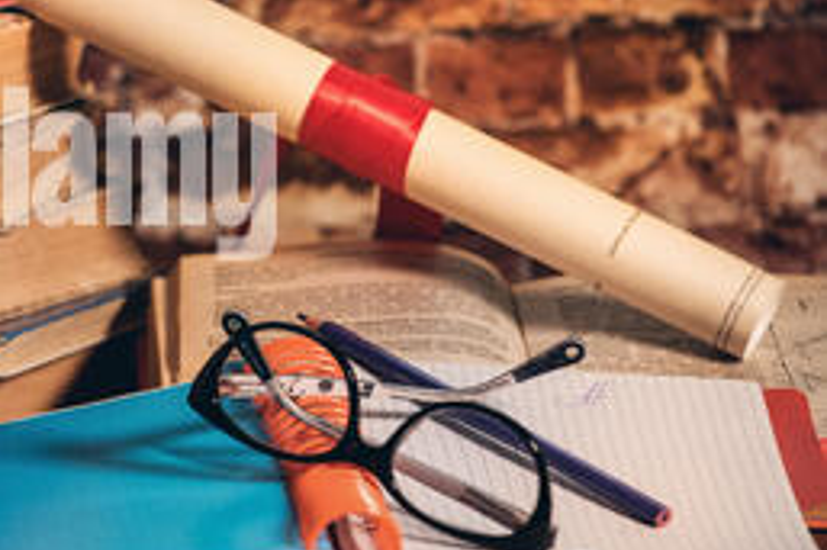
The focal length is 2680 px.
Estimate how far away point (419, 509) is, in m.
0.916
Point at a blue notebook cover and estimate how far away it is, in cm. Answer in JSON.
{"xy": [69, 509], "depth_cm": 91.6}
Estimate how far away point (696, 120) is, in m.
1.279
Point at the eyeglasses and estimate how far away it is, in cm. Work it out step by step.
Pixel: (400, 422)
Edge pixels: (207, 361), (548, 496)
Apparent size = √((548 - 207)² + (496 - 361)²) = 367 px
Real size ≈ 13.0 cm
Depth = focal length · real size / apparent size = 2680 · 13.0 / 367 = 94.9 cm
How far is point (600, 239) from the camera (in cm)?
105.1
